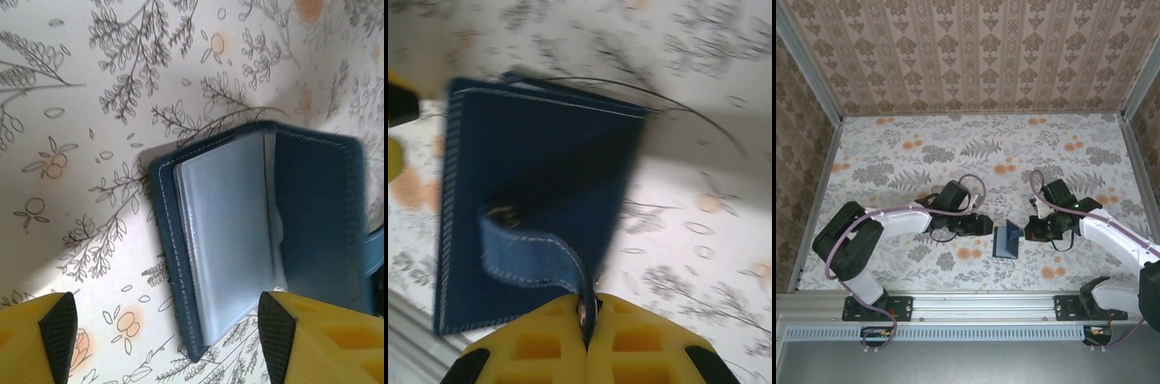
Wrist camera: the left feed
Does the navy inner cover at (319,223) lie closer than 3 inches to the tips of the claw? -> nope
